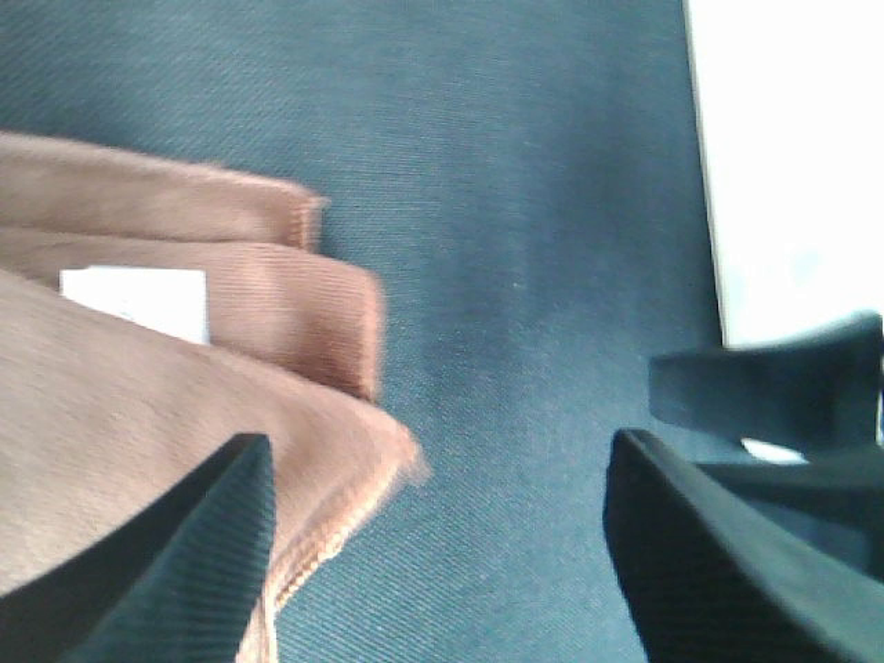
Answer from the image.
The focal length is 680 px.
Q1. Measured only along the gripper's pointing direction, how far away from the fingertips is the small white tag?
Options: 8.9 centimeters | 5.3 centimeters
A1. 8.9 centimeters

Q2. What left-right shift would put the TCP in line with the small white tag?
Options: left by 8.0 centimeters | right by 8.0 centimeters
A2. left by 8.0 centimeters

